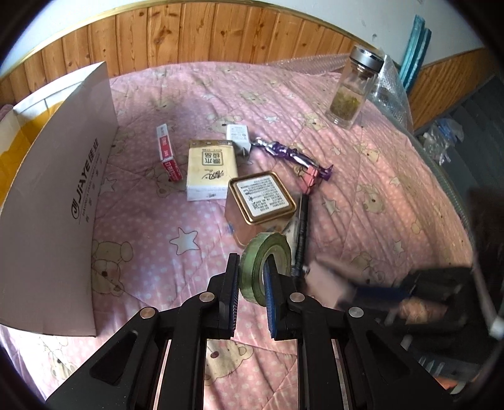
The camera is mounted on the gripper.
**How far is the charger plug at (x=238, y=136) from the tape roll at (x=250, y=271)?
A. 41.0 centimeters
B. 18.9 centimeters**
B

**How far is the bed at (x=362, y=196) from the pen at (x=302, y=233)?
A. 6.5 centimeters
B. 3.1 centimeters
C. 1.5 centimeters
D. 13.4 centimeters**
D

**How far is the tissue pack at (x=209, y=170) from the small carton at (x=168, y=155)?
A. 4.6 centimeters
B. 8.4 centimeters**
A

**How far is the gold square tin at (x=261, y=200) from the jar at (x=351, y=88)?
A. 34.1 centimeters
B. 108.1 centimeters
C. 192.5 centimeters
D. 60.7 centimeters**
A

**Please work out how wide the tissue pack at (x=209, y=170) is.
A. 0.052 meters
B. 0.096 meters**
A

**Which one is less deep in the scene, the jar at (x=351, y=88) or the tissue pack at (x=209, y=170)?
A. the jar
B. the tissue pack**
B

